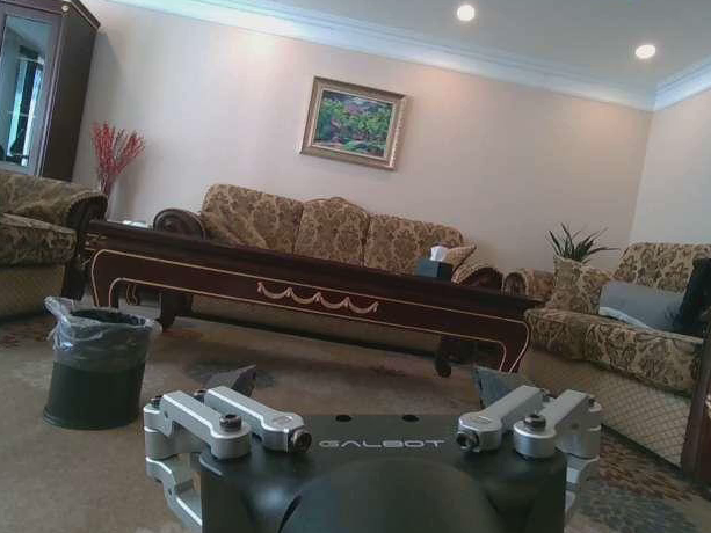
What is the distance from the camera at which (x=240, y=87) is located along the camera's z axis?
367.5 centimetres

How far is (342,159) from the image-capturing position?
375.7 centimetres

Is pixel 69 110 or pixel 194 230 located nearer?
pixel 194 230

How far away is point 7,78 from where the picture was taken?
317.2 centimetres

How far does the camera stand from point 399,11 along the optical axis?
11.436ft

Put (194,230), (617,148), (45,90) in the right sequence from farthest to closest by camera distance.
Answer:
(617,148) > (45,90) > (194,230)

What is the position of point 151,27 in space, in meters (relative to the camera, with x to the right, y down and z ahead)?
(-1.646, -1.934, 3.603)

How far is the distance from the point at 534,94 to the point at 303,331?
9.304 feet

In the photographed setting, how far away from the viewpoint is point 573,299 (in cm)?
249.3

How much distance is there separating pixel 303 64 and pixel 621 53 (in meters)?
2.50

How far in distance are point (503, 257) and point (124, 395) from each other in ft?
10.91

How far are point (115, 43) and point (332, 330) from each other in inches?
115.24

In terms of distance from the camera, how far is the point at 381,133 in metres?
3.78

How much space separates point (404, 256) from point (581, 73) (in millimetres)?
2275

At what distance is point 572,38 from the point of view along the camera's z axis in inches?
136.83

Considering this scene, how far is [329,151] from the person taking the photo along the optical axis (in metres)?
3.75

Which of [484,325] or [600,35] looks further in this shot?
[600,35]

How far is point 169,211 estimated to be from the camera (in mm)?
2719

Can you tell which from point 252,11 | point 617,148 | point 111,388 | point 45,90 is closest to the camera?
point 111,388

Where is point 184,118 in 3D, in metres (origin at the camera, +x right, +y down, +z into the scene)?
(-1.383, -1.201, 3.640)

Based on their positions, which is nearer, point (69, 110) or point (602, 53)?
point (69, 110)

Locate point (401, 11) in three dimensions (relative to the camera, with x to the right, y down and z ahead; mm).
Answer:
(354, -1962, 3480)

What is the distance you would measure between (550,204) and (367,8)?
7.175 feet
